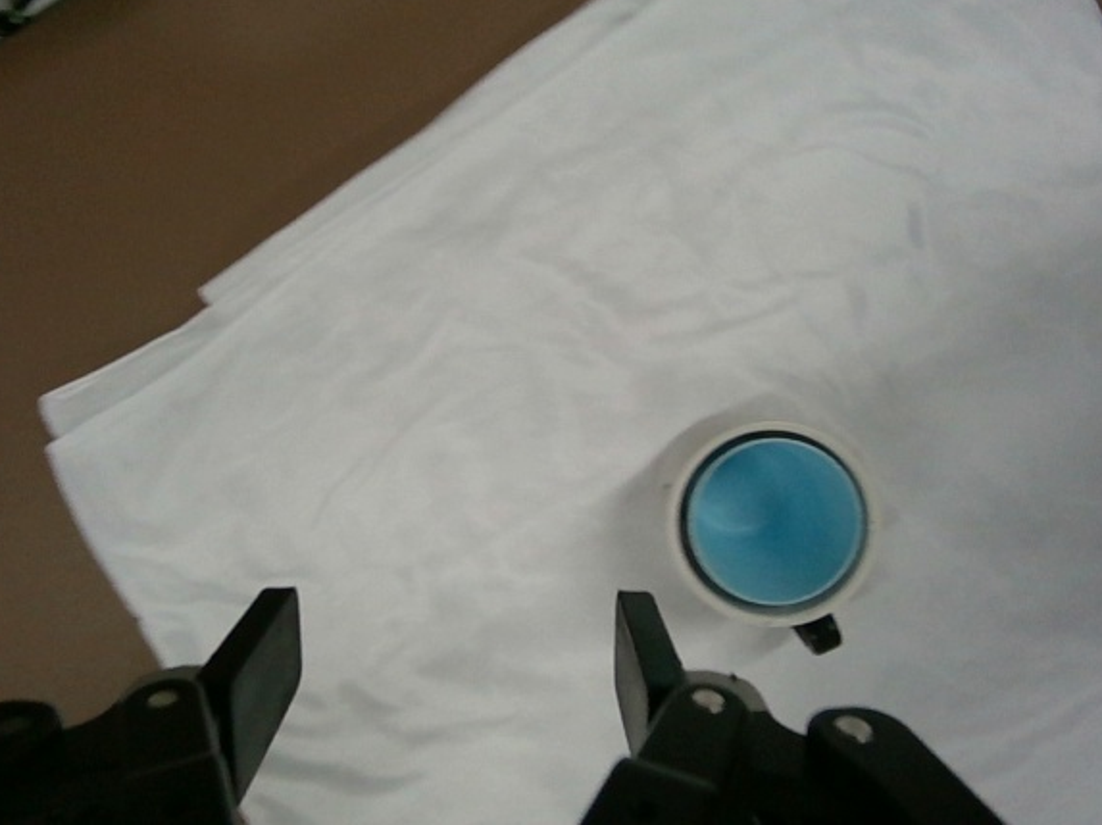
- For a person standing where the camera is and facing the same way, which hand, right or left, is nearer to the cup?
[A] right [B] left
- A
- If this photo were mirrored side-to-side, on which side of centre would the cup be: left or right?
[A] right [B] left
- B
